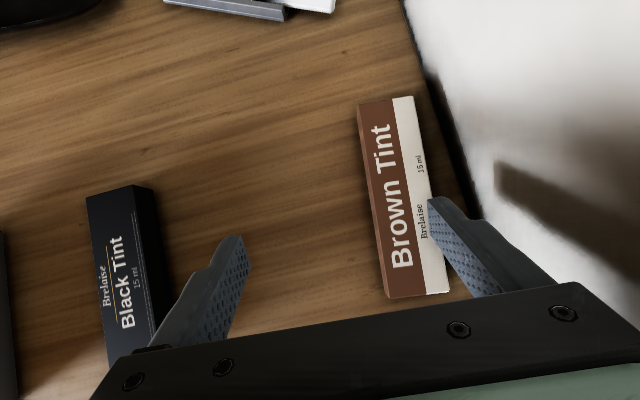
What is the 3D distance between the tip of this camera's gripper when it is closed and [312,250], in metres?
0.053

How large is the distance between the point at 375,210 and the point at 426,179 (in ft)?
0.117

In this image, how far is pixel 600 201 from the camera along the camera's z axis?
0.102 m

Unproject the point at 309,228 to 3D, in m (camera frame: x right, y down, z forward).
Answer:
(-0.007, 0.019, 0.213)

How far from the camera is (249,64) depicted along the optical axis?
233 millimetres

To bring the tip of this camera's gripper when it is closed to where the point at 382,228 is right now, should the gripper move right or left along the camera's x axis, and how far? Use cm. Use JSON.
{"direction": "right", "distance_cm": 2.9}

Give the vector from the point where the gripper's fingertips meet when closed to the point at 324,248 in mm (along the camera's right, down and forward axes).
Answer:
(-5, 15, 48)

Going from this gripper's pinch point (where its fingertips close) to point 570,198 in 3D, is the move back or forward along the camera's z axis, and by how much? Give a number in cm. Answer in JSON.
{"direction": "back", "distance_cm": 4.8}

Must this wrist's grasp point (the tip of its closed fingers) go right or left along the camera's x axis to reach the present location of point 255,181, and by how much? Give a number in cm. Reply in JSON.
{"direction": "left", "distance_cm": 5.3}

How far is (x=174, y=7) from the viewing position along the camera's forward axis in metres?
0.246

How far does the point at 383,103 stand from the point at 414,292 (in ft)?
0.378

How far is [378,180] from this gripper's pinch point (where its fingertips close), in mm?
49

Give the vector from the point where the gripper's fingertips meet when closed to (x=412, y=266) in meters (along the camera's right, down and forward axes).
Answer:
(0.046, 0.021, 0.020)

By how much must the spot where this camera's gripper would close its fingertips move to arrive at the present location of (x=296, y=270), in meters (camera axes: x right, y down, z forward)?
(-0.024, 0.030, 0.048)

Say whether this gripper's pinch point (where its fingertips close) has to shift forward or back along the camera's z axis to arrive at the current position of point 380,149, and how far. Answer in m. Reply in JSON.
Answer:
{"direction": "forward", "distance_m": 0.030}

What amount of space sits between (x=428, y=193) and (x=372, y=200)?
0.108 ft

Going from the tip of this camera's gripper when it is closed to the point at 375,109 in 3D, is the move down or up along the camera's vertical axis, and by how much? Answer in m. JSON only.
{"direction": "up", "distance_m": 0.074}

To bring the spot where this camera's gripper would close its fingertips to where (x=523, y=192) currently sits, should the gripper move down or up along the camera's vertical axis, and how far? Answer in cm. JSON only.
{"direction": "up", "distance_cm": 2.1}

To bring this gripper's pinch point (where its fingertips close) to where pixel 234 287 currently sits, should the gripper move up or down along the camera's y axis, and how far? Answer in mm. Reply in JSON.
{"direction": "down", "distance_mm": 21}

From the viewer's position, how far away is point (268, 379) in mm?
63
